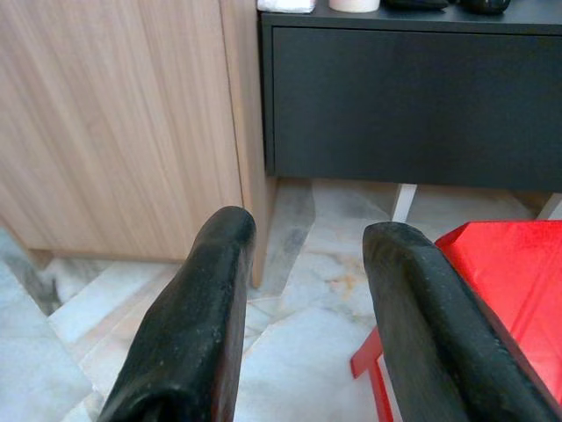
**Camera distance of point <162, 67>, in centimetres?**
49.6 cm.

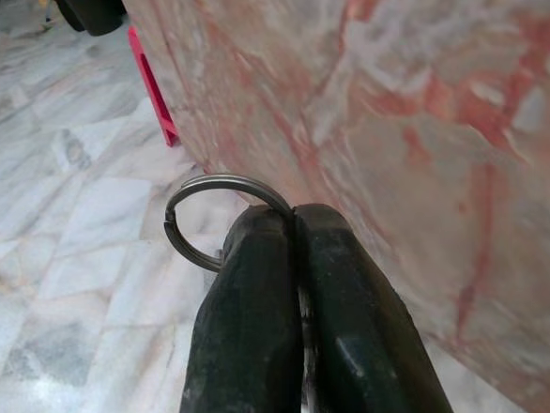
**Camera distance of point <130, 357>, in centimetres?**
88.4 cm.

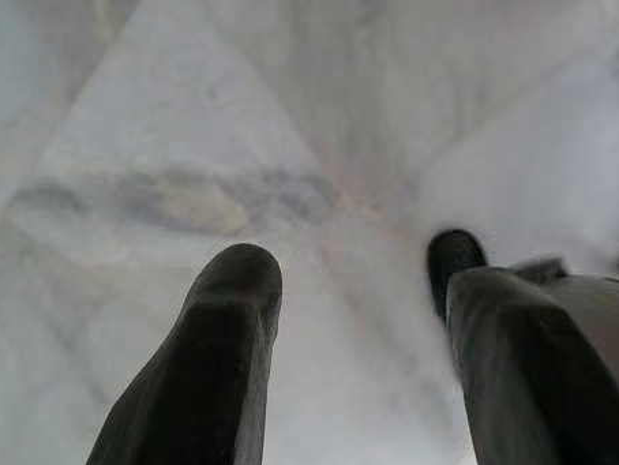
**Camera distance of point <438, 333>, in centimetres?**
62.1 cm.

